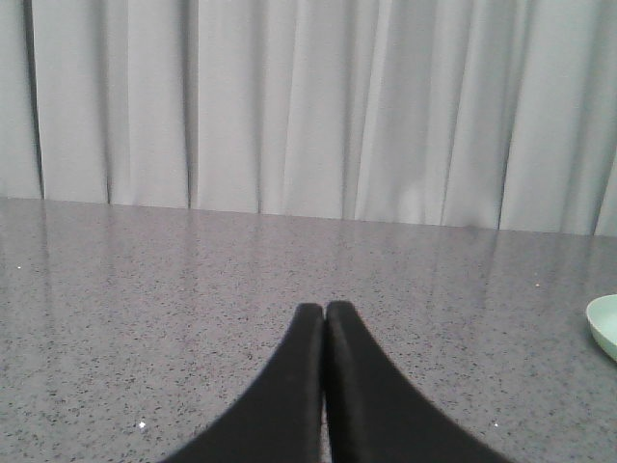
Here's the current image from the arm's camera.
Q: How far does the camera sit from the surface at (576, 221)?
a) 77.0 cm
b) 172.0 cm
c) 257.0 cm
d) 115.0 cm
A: a
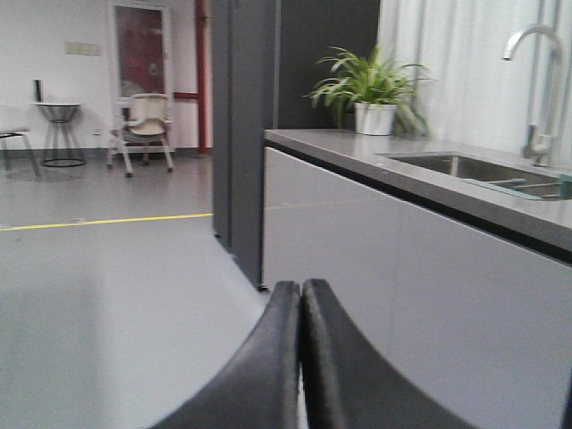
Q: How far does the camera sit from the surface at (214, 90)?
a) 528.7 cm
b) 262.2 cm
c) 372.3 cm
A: b
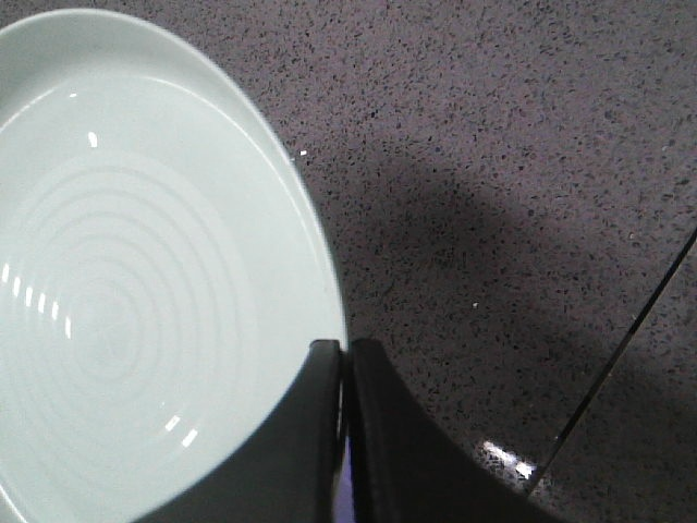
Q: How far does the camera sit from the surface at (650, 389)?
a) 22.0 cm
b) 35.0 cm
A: a
